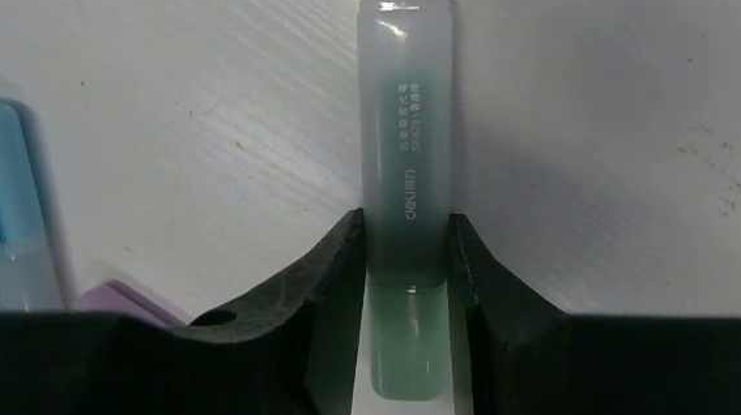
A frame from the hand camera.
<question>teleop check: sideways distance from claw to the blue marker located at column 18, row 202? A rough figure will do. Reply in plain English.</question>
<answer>To line the gripper up with the blue marker located at column 18, row 202, it needs to move 12 cm left.</answer>
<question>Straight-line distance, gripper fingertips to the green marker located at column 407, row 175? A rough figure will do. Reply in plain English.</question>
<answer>The separation between the fingertips and the green marker located at column 407, row 175 measures 2 cm.</answer>
